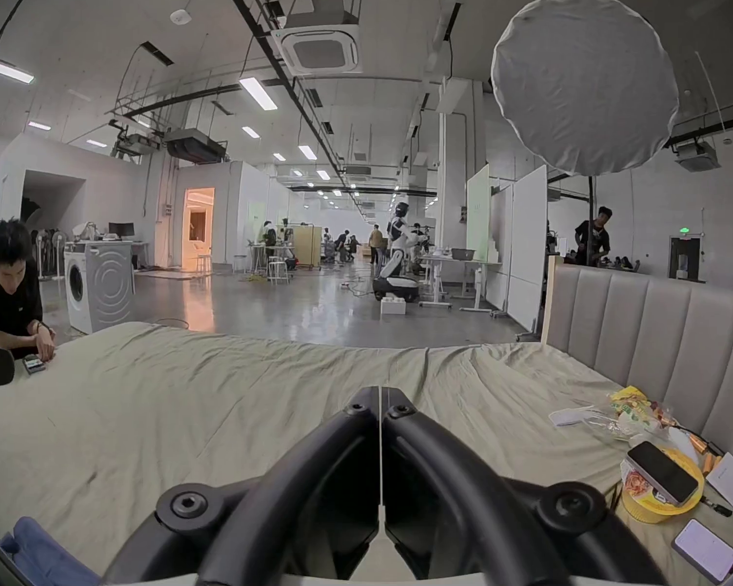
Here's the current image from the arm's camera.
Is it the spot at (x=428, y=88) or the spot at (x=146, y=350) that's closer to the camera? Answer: spot at (x=146, y=350)
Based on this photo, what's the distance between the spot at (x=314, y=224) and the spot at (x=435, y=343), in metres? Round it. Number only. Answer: 5.7
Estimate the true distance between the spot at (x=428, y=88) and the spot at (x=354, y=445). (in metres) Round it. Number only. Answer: 7.0
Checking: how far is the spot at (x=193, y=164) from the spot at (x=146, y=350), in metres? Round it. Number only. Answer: 7.8
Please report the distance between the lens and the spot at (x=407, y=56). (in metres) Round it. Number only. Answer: 4.2
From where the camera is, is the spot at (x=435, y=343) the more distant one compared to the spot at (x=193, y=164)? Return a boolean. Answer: false
